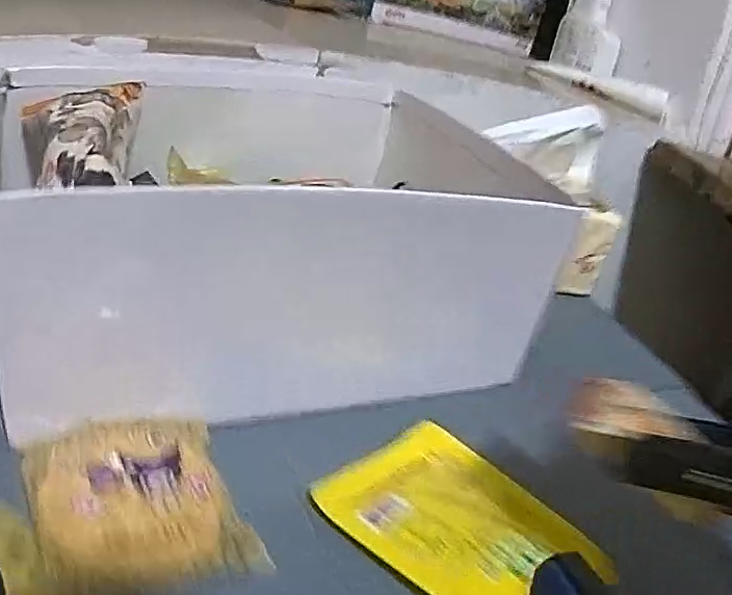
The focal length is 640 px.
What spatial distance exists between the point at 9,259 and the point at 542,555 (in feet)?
0.779

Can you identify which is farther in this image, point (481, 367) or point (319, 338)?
point (481, 367)

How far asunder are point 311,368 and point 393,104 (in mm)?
257

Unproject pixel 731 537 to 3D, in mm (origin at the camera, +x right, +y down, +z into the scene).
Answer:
(222, 131, 315)

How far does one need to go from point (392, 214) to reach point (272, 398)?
0.102 metres

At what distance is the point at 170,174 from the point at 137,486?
25.2 cm

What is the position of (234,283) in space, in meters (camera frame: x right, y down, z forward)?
(-0.051, -0.006, 0.246)

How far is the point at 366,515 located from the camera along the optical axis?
252 millimetres

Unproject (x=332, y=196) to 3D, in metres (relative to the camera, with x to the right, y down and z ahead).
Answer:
(-0.012, -0.039, 0.245)

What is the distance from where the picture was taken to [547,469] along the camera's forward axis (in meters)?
0.322

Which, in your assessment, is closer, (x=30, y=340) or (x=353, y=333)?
(x=30, y=340)

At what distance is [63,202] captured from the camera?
0.639 feet

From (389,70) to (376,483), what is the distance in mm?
379

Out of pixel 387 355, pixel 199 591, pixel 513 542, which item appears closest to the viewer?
pixel 199 591

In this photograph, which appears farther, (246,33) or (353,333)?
(246,33)

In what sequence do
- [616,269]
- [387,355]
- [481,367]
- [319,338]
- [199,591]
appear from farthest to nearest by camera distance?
1. [616,269]
2. [481,367]
3. [387,355]
4. [319,338]
5. [199,591]

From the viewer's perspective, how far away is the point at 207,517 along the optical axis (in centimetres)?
22.0

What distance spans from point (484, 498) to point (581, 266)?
281 mm

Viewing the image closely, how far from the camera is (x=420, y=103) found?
1.461ft

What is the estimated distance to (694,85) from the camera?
0.752 metres

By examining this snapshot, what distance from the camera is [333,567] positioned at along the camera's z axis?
0.777 ft

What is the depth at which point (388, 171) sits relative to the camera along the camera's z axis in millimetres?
485

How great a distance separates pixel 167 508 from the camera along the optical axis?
21.8cm
